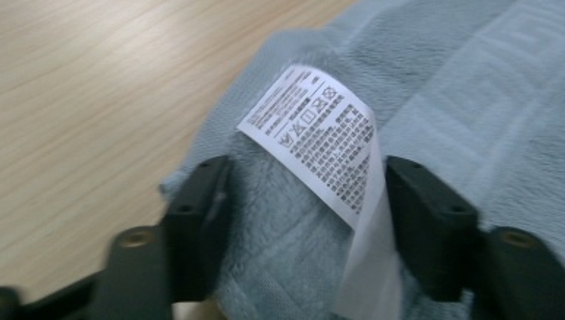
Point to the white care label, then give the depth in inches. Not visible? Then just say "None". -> x=316, y=142, 4.1 inches
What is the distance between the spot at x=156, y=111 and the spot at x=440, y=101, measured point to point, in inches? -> 4.6 inches
